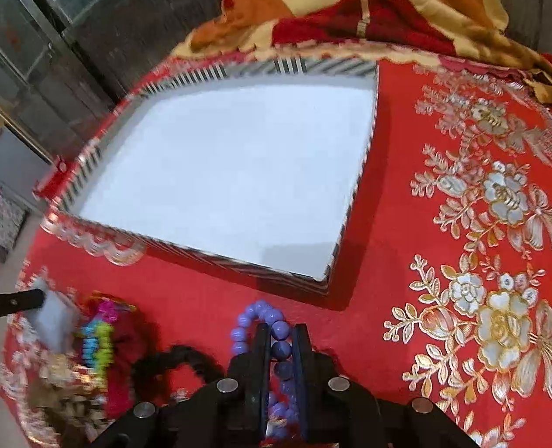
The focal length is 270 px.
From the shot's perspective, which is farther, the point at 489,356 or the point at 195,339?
the point at 195,339

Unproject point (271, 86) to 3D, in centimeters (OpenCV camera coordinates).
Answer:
(-0.5, -16.5, 29.1)

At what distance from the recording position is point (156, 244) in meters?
0.181

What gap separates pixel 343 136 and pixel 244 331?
177mm

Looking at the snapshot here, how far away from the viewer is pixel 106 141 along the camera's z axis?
30.7cm

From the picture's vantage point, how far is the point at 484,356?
0.114 meters

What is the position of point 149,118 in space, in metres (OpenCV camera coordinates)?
(-0.183, -0.161, 0.344)

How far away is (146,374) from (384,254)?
0.590 feet

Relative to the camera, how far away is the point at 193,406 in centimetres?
6.1

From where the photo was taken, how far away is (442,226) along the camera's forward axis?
0.540 ft

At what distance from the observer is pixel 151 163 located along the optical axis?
28.0 centimetres

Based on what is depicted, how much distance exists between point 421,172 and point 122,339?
0.260 metres

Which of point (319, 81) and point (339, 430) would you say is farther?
point (319, 81)

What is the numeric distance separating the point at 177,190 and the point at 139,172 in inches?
3.14

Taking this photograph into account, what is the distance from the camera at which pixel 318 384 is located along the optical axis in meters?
0.074

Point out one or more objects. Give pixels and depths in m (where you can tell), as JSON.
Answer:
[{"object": "black scrunchie", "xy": [172, 362], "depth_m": 0.156}, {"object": "purple bead bracelet", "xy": [261, 316]}]

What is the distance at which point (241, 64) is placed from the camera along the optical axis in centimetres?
27.8

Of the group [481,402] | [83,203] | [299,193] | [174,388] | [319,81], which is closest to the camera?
[481,402]
